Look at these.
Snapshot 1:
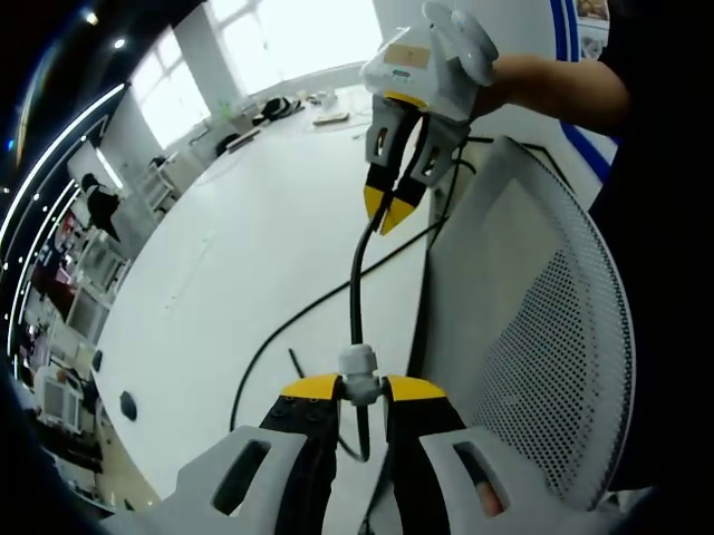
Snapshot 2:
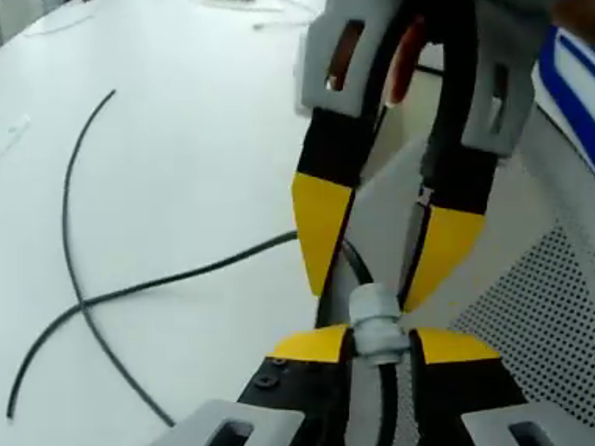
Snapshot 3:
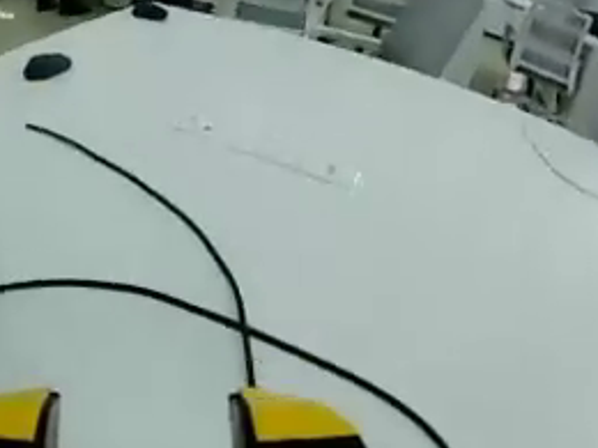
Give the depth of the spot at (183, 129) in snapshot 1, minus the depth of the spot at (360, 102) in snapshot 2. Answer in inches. 82.2 in
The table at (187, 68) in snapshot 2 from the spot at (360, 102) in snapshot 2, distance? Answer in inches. 22.4 in
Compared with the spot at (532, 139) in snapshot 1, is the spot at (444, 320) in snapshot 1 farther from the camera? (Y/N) N
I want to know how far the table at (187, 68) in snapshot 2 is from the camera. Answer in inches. 22.0 in
